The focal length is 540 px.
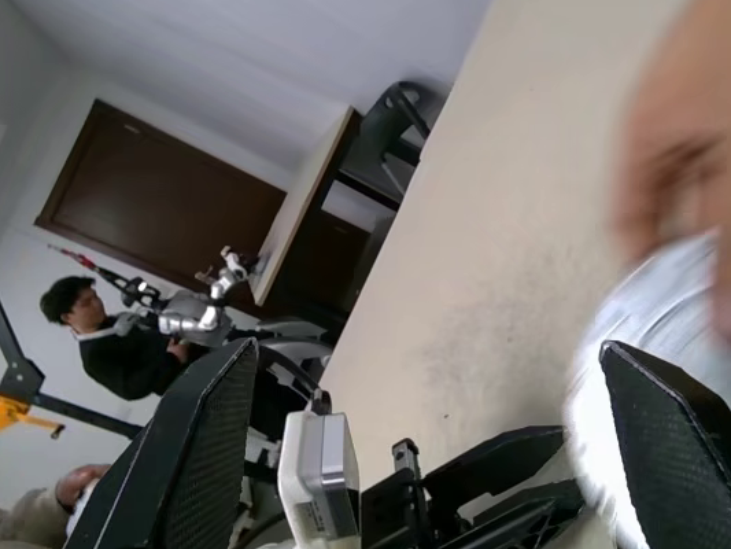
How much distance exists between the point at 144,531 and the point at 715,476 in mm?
71

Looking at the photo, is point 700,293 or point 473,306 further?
point 473,306

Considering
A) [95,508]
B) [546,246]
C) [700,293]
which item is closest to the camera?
[95,508]

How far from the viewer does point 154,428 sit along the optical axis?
0.076 m

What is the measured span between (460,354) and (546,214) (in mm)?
116

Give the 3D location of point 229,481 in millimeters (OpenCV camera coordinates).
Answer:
(-21, 33, 85)

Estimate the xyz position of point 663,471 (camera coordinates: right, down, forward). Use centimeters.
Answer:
(4.6, 3.0, 8.2)

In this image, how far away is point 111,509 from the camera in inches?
2.54

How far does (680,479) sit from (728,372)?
0.055 metres

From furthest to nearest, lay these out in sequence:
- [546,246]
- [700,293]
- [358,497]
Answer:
[546,246] > [358,497] > [700,293]

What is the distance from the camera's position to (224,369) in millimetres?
90

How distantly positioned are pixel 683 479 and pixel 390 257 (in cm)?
56.4

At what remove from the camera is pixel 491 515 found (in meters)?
0.215

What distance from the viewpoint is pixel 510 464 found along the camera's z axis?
0.770 ft

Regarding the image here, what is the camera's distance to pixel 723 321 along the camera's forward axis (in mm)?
117

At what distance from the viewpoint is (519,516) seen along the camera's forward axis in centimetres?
20.4

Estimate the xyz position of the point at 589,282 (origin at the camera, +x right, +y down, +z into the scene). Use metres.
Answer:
(0.121, 0.004, 0.291)

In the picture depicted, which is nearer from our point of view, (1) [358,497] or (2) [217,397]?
(2) [217,397]

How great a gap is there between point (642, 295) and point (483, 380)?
0.716 feet

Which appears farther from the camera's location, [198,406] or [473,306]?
[473,306]

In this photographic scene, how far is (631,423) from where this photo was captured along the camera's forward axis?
9.5 cm

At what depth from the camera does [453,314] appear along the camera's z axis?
42.7cm

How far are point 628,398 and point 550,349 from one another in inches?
8.26
